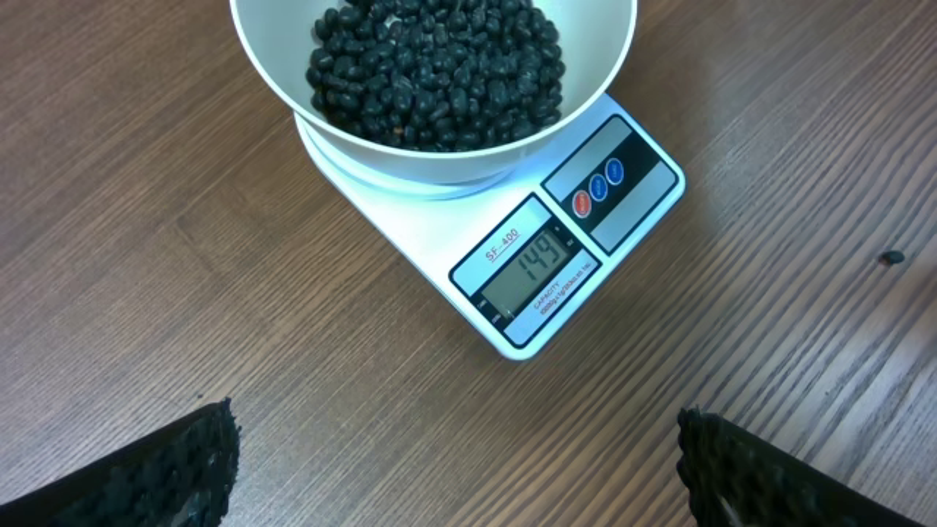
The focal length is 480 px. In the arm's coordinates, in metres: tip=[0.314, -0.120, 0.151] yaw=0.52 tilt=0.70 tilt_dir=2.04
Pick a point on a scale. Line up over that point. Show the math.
Scale: pixel (516, 239)
Where the gripper would land: (455, 403)
Error right in the image ≈ 0.031 m
Error up in the image ≈ 0.086 m
Image right, in the arm's axes = (cos(yaw), sin(yaw)) = (cos(0.52), sin(0.52)) = (0.868, 0.497)
Image up, in the arm's axes = (-sin(yaw), cos(yaw)) = (-0.497, 0.868)
Move = error right × image right + error up × image up = 0.031 × (0.868, 0.497) + 0.086 × (-0.497, 0.868) = (-0.016, 0.090) m
Goal = tip + move = (0.314, -0.120) + (-0.016, 0.090) = (0.298, -0.030) m
Length of the move = √((-0.016)² + 0.090²) = 0.091 m
Lined up already (within 0.02 m)? 0.091 ≥ 0.02, so no
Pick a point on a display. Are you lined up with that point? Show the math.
Display: pixel (521, 278)
Where the gripper would land: (455, 403)
Error right in the image ≈ 0.034 m
Error up in the image ≈ 0.065 m
Image right, in the arm's axes = (cos(yaw), sin(yaw)) = (cos(0.52), sin(0.52)) = (0.868, 0.497)
Image up, in the arm's axes = (-sin(yaw), cos(yaw)) = (-0.497, 0.868)
Move = error right × image right + error up × image up = 0.034 × (0.868, 0.497) + 0.065 × (-0.497, 0.868) = (-0.003, 0.073) m
Goal = tip + move = (0.314, -0.120) + (-0.003, 0.073) = (0.311, -0.047) m
Length of the move = √((-0.003)² + 0.073²) = 0.073 m
Lined up (within 0.02 m)? 0.073 ≥ 0.02, so no
